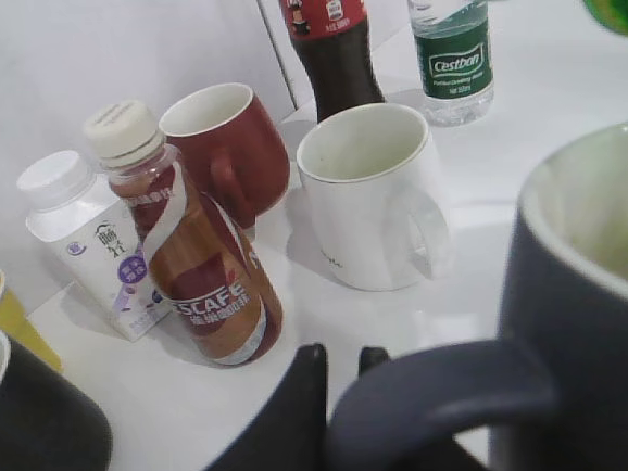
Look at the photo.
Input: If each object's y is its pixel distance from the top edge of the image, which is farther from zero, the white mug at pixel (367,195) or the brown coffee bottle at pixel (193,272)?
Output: The brown coffee bottle.
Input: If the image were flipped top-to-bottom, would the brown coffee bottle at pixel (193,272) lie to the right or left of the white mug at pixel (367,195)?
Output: Left.
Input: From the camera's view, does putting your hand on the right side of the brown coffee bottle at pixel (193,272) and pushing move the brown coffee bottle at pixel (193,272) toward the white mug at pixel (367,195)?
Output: No.
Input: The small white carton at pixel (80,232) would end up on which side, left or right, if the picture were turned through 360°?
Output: Left.
